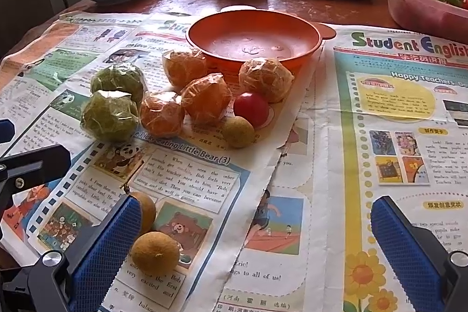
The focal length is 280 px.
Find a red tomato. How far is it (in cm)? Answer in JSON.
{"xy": [251, 107], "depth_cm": 22.1}
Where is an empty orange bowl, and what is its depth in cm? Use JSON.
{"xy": [255, 43], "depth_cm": 33.6}
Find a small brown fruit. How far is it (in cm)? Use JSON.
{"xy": [156, 253], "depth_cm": 13.5}
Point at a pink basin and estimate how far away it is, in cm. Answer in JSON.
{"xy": [435, 10], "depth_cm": 30.3}
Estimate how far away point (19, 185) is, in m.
0.101
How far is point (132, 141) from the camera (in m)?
0.224
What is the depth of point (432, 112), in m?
0.239
